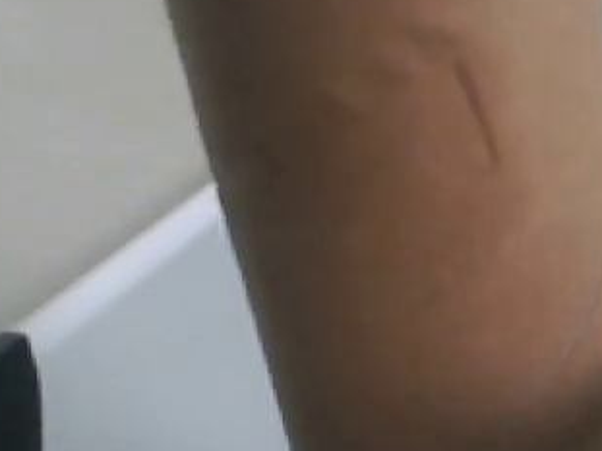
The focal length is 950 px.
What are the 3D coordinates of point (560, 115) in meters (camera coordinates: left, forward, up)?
(-0.027, 0.096, 0.011)

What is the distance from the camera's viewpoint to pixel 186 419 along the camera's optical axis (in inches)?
14.84

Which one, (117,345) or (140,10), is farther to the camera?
(140,10)

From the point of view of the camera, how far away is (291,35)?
0.284ft

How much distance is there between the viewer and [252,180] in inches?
3.94

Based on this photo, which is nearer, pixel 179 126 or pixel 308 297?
pixel 308 297

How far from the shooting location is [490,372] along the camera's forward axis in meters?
0.107

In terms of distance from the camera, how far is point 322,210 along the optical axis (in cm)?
9.7

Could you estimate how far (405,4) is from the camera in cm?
8.3

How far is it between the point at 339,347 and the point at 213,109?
0.098 feet

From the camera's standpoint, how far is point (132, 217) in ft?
1.655

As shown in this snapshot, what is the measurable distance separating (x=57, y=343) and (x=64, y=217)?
0.105m

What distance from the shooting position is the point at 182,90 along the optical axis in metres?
0.619

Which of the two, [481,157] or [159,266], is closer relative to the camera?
[481,157]

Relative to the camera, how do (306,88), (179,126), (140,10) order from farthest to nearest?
(140,10)
(179,126)
(306,88)

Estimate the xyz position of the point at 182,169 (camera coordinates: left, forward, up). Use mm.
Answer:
(65, 536, 31)

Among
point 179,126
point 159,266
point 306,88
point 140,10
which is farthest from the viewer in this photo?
point 140,10

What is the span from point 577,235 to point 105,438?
30.2 cm

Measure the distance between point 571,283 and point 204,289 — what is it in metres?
0.342

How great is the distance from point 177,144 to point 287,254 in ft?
1.524

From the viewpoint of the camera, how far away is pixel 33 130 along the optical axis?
1.992 ft

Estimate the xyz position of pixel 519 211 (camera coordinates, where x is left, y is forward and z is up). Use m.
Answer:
(-0.023, 0.098, 0.001)

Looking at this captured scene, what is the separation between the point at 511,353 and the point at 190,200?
1.289 feet
